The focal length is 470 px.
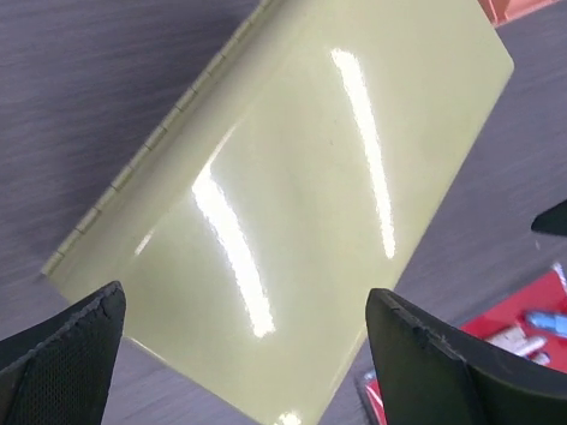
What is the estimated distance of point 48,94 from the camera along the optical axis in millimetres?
361

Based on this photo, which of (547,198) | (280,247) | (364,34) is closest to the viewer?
(280,247)

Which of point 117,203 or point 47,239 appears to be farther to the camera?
point 47,239

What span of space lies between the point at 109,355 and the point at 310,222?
4.85 inches

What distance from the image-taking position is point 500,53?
1.032ft

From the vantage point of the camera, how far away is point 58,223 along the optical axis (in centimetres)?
35.6

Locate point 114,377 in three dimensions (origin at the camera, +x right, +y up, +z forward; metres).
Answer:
(-0.135, -0.132, 0.365)

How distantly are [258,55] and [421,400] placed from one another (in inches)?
6.80

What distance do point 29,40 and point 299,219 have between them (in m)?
0.279

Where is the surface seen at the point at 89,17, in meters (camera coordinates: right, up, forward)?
(-0.157, 0.158, 0.378)

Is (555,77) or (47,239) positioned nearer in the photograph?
(47,239)

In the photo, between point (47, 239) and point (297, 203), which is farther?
point (47, 239)

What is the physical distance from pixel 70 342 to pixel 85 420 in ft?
0.077

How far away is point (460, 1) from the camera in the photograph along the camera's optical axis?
292 mm

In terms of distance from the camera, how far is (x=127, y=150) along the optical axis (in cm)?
38.4

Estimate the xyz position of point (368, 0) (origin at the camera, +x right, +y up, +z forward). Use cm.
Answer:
(4.4, 11.1, 25.3)

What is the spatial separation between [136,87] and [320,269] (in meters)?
0.251

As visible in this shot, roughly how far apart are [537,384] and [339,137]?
0.587 ft

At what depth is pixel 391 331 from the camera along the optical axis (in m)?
0.122

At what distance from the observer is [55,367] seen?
0.089 m

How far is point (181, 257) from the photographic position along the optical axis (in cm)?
19.8

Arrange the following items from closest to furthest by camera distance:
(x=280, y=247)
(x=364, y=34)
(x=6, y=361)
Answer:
(x=6, y=361) < (x=280, y=247) < (x=364, y=34)

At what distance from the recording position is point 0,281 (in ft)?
1.102
